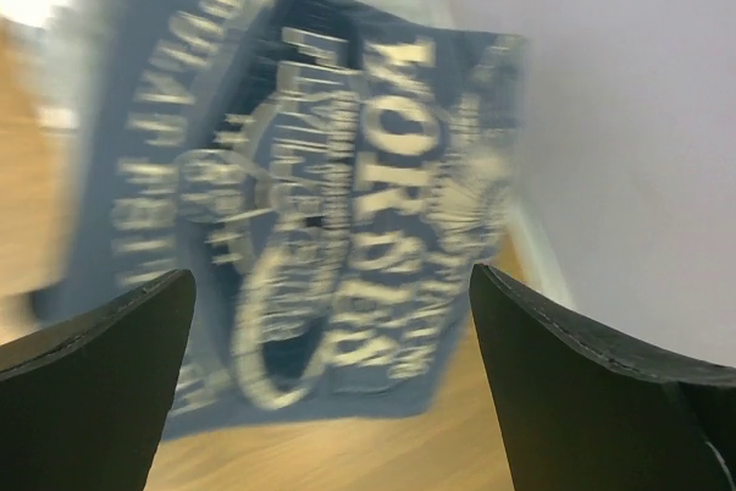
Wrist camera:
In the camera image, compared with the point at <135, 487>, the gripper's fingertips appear higher.
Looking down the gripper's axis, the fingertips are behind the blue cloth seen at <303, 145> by 11.8 cm.
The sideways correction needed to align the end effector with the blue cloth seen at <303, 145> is 1.9 cm left.
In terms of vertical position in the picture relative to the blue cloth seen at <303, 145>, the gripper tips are further down.
